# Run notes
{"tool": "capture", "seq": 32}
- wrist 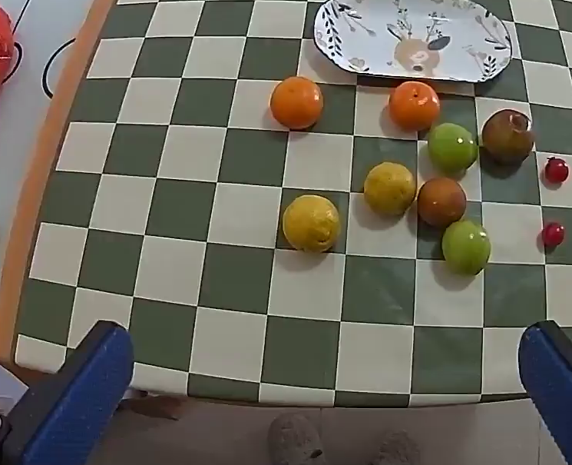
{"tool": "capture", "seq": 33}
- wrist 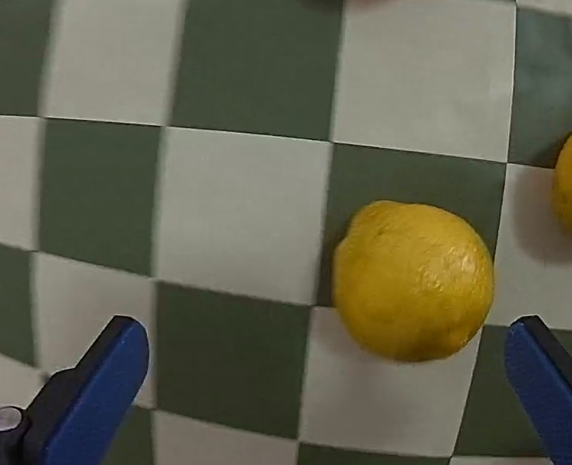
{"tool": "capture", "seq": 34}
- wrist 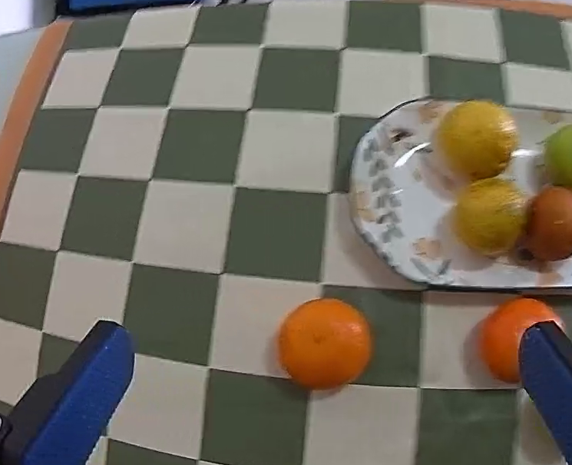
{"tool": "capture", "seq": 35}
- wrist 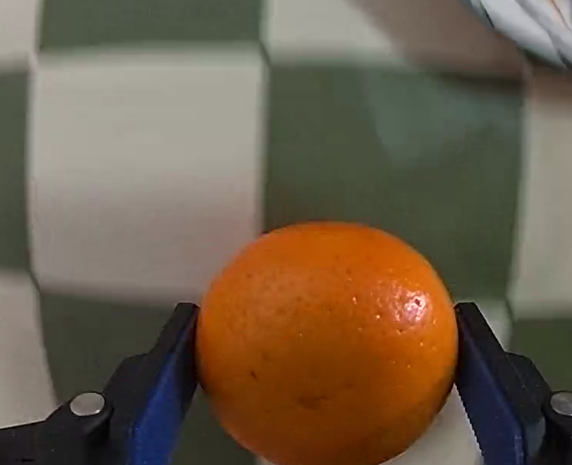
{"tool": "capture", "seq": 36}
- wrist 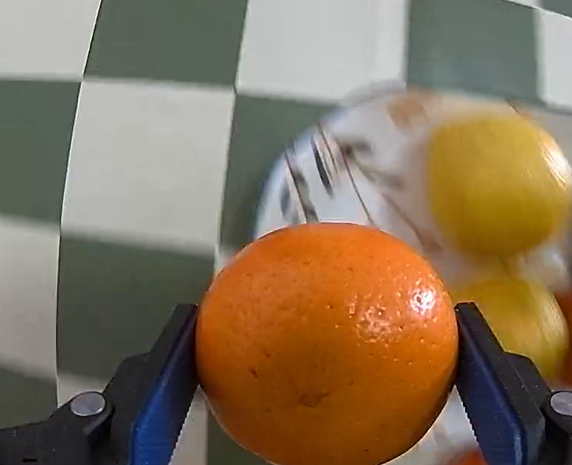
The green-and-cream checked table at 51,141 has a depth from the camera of 0.212 meters.
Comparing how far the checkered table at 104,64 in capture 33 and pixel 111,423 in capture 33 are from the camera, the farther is the checkered table at 104,64 in capture 33.
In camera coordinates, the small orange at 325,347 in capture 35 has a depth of 0.084 meters.
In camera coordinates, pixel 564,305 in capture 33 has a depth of 0.182 meters.
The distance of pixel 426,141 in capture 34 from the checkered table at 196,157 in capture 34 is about 0.199 meters.
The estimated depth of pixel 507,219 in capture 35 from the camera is 0.132 meters.
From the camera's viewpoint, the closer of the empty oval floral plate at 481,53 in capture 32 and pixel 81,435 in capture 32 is pixel 81,435 in capture 32.
